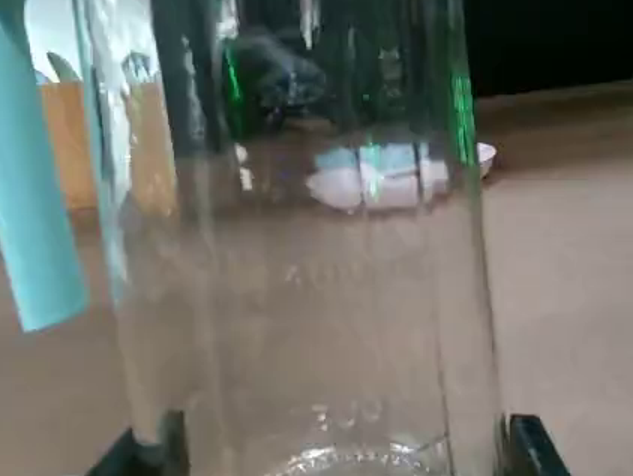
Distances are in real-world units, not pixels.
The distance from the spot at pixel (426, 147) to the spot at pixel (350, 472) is 0.064 meters.
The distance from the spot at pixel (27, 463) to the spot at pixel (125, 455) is 0.117 meters.
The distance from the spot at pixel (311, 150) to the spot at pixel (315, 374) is 0.042 meters.
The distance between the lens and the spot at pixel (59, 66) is 0.616 meters.
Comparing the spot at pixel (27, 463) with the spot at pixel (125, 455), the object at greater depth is the spot at pixel (27, 463).
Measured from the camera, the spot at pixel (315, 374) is 0.112 meters away.
